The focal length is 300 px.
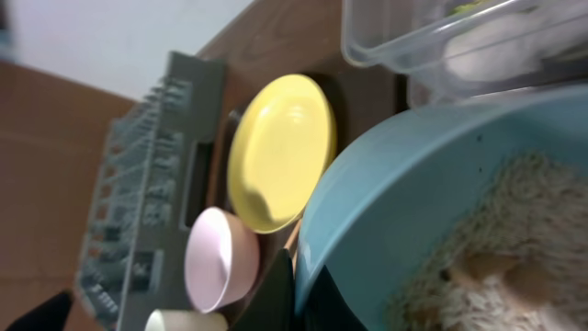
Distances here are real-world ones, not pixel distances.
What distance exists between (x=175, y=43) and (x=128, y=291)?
52.4 cm

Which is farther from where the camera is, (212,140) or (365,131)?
(212,140)

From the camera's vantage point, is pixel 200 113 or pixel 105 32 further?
pixel 105 32

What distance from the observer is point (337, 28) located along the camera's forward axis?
33.4cm

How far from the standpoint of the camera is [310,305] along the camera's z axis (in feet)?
0.199

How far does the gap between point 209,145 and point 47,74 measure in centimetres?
73.9

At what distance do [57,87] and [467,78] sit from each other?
1.111 metres

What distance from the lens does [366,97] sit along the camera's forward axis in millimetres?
280

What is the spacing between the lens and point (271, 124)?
38.1 cm

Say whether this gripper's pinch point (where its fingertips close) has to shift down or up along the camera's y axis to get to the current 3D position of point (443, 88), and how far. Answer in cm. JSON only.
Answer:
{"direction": "up", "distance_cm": 9.0}

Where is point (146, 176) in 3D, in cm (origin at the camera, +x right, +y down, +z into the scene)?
(-22.3, 1.8, 45.7)

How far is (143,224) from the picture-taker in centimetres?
44.4

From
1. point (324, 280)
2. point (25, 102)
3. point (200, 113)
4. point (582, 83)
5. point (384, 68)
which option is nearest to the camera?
point (324, 280)

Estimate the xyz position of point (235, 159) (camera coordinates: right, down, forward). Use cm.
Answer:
(-7.7, -0.6, 41.3)

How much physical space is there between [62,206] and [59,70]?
1.328 feet

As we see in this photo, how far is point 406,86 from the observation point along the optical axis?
24.8 cm

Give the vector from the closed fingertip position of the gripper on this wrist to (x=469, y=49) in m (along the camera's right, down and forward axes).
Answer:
(0.109, -0.105, 0.084)

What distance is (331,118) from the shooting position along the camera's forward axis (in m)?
0.289

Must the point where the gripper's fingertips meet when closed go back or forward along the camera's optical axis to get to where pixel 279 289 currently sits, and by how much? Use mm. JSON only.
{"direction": "back", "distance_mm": 28}

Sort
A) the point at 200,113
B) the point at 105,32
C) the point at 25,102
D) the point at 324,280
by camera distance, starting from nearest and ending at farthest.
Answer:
the point at 324,280, the point at 200,113, the point at 105,32, the point at 25,102

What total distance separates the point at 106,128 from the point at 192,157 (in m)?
0.656

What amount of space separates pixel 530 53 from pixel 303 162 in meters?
0.211

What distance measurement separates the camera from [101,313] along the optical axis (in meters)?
0.543

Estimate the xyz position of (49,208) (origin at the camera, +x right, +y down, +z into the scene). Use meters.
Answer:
(-0.718, 0.131, 0.874)

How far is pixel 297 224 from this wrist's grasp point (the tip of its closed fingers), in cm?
21.8

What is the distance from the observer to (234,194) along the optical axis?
0.395m
